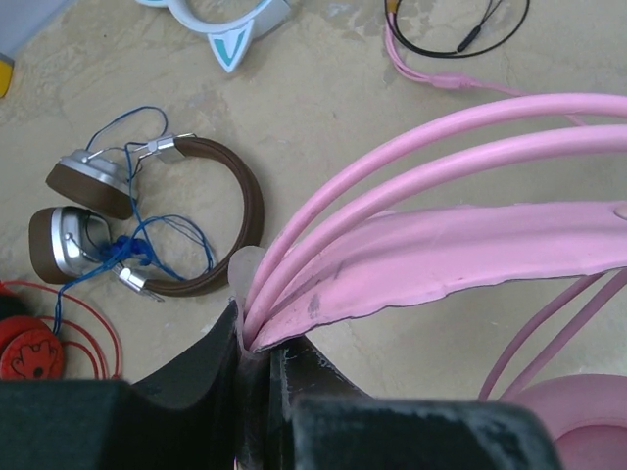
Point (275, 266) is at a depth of 11 centimeters.
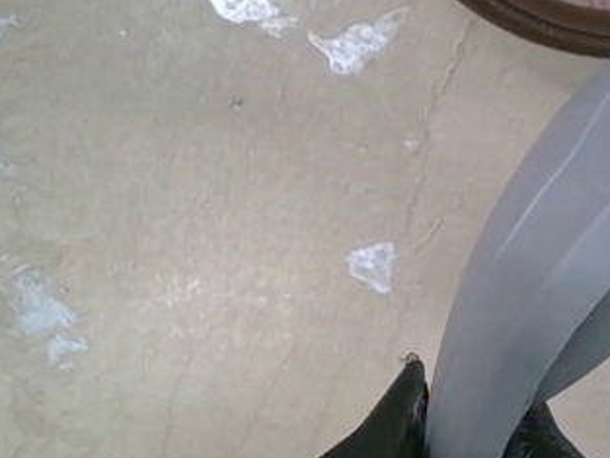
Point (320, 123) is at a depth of 27 centimeters.
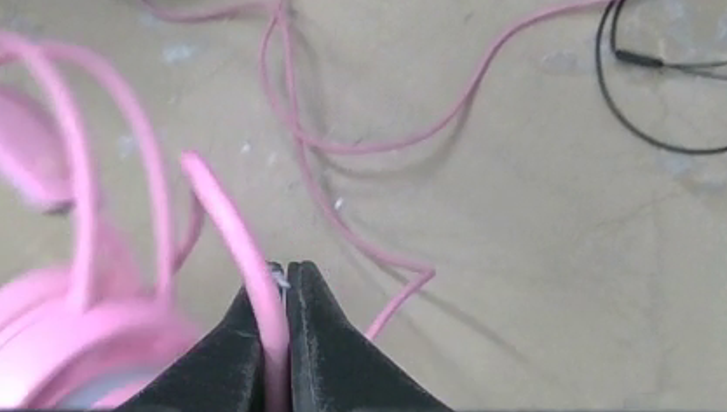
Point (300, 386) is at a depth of 9 centimeters.
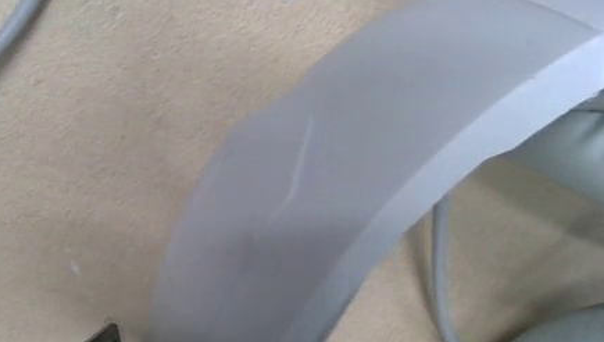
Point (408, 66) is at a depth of 11 centimeters.
